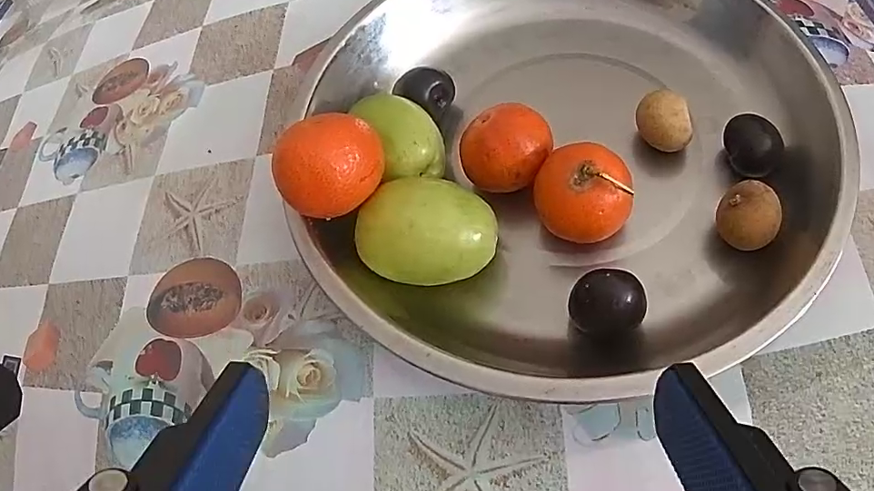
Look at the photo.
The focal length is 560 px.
**Question:** What gripper opening do I need for the green mango at <422, 229>? [cm]
**Answer:** The green mango at <422, 229>: about 5.0 cm.

**Question:** How far from the camera would you say the steel bowl is? [cm]
**Answer:** It's roughly 27.2 cm from the lens.

**Question:** Next, the distance between the steel bowl at <573, 28> and the green mango at <422, 229>. [cm]
**Answer:** Around 15.0 cm.

